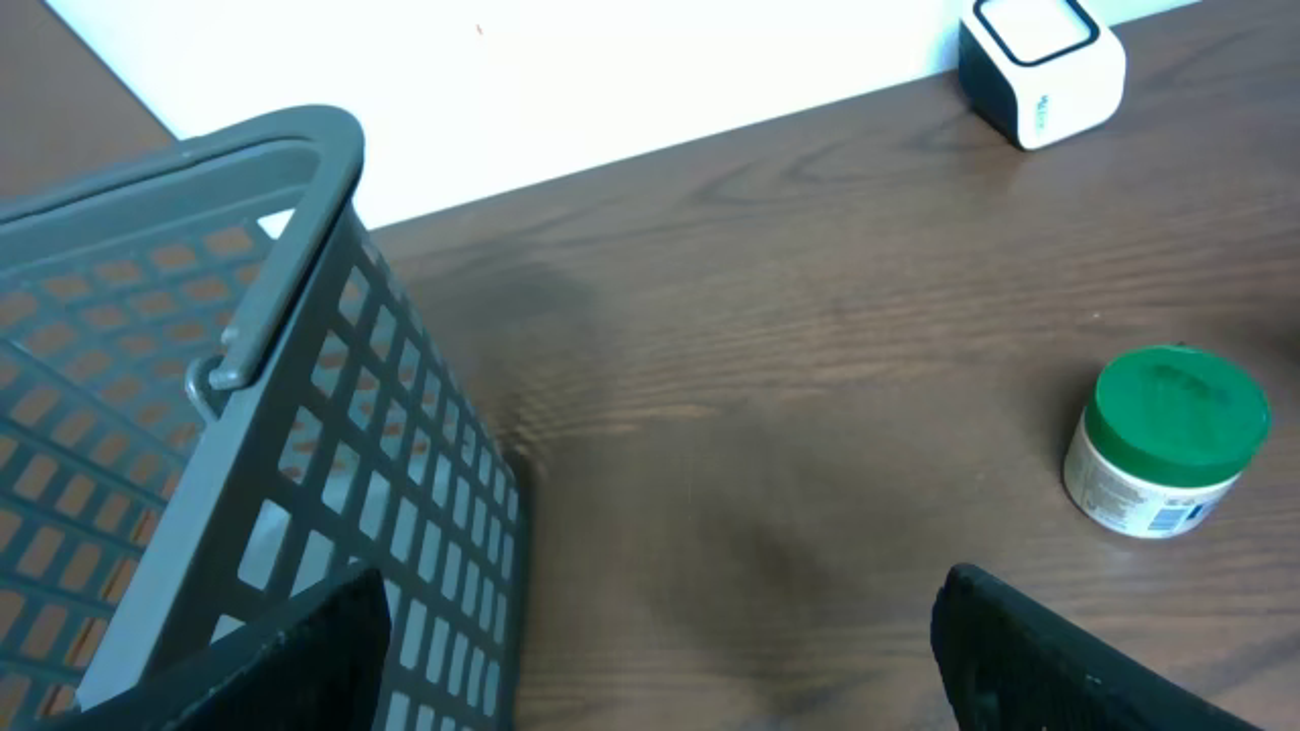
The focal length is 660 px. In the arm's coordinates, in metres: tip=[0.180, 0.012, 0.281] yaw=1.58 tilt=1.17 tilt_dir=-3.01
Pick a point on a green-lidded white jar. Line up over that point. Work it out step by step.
Green-lidded white jar: at (1171, 433)
Spot straight below the gripper: below the image
Offset right in the image ~ 0.183 m
Offset up in the image ~ 0.132 m
Image right, in the arm's axes = (cos(yaw), sin(yaw)) = (cos(1.58), sin(1.58)) = (-0.009, 1.000)
Image up, in the arm's axes = (-sin(yaw), cos(yaw)) = (-1.000, -0.009)
Move = offset right * image right + offset up * image up = 0.183 * (-0.009, 1.000) + 0.132 * (-1.000, -0.009) = (-0.134, 0.182) m
Target = tip + move = (0.180, 0.012) + (-0.134, 0.182) = (0.046, 0.194) m
Distance to move = sqrt((-0.134)**2 + 0.182**2) = 0.226 m
Lined up before moving (within 0.02 m)? 0.226 >= 0.02, so no
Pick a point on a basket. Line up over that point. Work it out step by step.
Basket: at (246, 443)
Spot straight below the gripper: below the image
Offset right in the image ~ -0.124 m
Offset up in the image ~ 0.064 m
Image right, in the arm's axes = (cos(yaw), sin(yaw)) = (cos(1.58), sin(1.58)) = (-0.009, 1.000)
Image up, in the arm's axes = (-sin(yaw), cos(yaw)) = (-1.000, -0.009)
Move = offset right * image right + offset up * image up = -0.124 * (-0.009, 1.000) + 0.064 * (-1.000, -0.009) = (-0.063, -0.125) m
Target = tip + move = (0.180, 0.012) + (-0.063, -0.125) = (0.117, -0.113) m
Distance to move = sqrt((-0.063)**2 + (-0.125)**2) = 0.140 m
Lined up before moving (within 0.02 m)? 0.140 >= 0.02, so no
